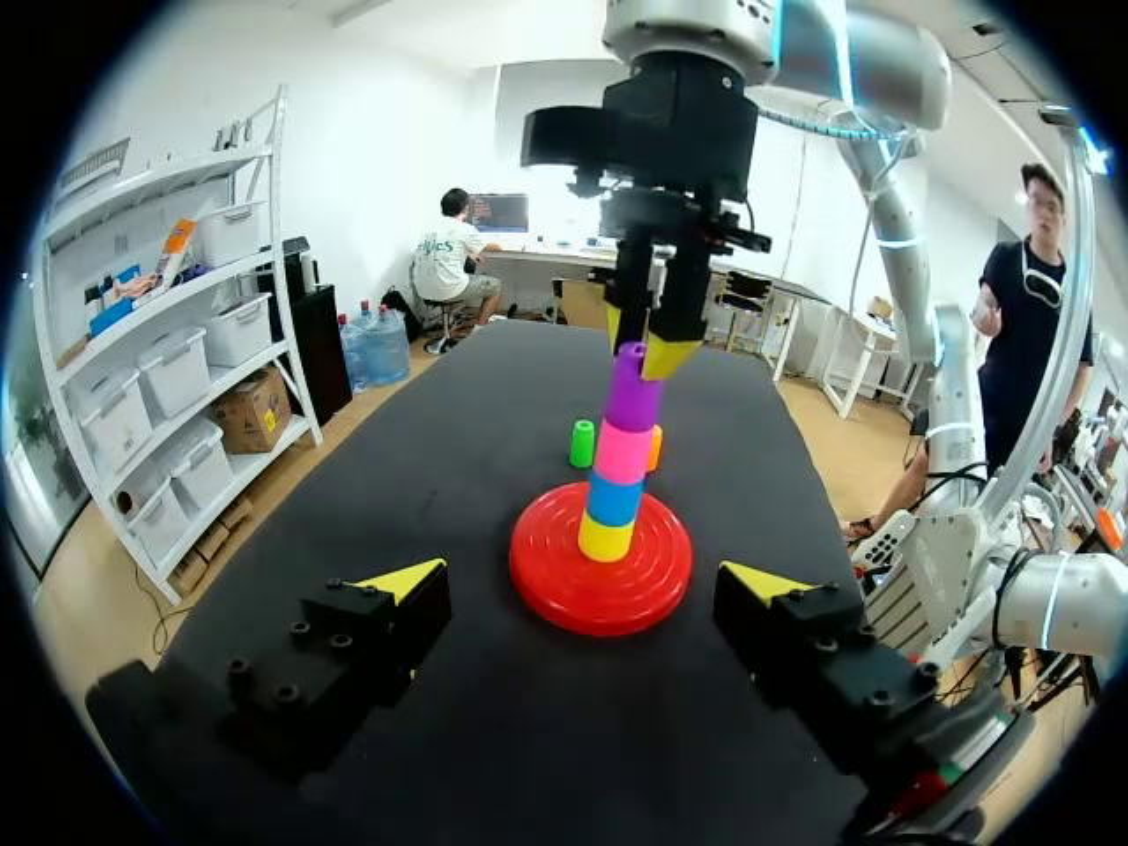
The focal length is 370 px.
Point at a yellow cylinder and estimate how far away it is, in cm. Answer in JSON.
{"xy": [605, 545], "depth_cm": 30.0}
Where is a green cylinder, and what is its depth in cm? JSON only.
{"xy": [582, 457], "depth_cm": 44.5}
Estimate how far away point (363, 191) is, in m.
1.718
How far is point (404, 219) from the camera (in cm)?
222.6
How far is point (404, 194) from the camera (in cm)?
211.1
